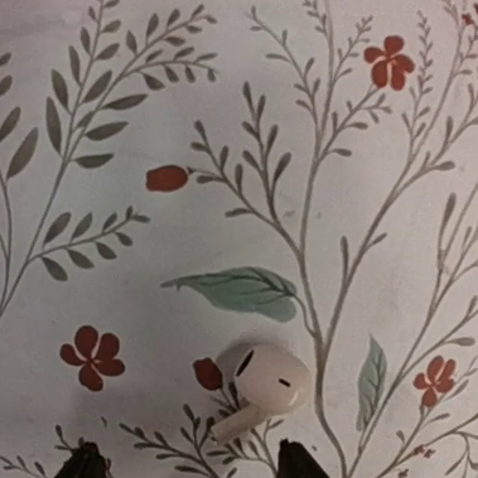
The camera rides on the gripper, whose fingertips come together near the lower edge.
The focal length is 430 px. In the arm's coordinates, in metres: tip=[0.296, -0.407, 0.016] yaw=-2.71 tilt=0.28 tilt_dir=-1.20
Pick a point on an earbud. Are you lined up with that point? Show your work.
Earbud: pixel (271, 378)
Going straight down, the gripper lands at: (191, 430)
Error right in the image ≈ 0.020 m
Error up in the image ≈ 0.017 m
Image right, in the arm's axes = (cos(yaw), sin(yaw)) = (cos(-2.71), sin(-2.71)) = (-0.908, -0.418)
Image up, in the arm's axes = (-sin(yaw), cos(yaw)) = (0.418, -0.908)
Move = error right × image right + error up × image up = 0.020 × (-0.908, -0.418) + 0.017 × (0.418, -0.908) = (-0.011, -0.024) m
Goal = tip + move = (0.296, -0.407) + (-0.011, -0.024) = (0.285, -0.431) m
Distance to move = √((-0.011)² + (-0.024)²) = 0.026 m
Lined up (within 0.02 m)? 0.026 ≥ 0.02, so no
